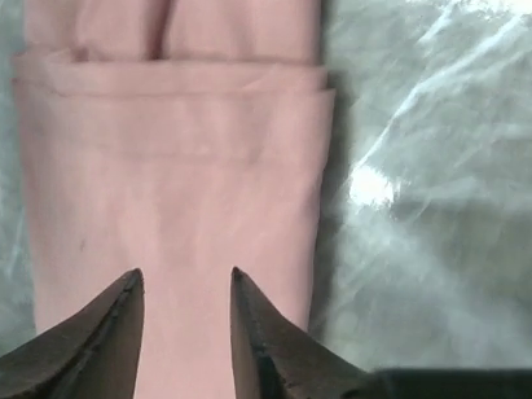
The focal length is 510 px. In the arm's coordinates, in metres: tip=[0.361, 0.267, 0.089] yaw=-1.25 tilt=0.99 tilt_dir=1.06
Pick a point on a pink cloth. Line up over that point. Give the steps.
Pink cloth: at (174, 99)
Where the gripper would land: (296, 250)
Offset right in the image ≈ -0.060 m
Offset up in the image ≈ 0.055 m
Image right, in the arm's axes = (cos(yaw), sin(yaw)) = (cos(-1.25), sin(-1.25)) = (0.315, -0.949)
Image up, in the arm's axes = (-sin(yaw), cos(yaw)) = (0.949, 0.315)
Move = offset right × image right + offset up × image up = -0.060 × (0.315, -0.949) + 0.055 × (0.949, 0.315) = (0.033, 0.074) m
New position = tip + move = (0.361, 0.267) + (0.033, 0.074) = (0.394, 0.341) m
Length of the move = √(0.033² + 0.074²) = 0.081 m
Lined up before the move (within 0.02 m)? 0.081 ≥ 0.02, so no
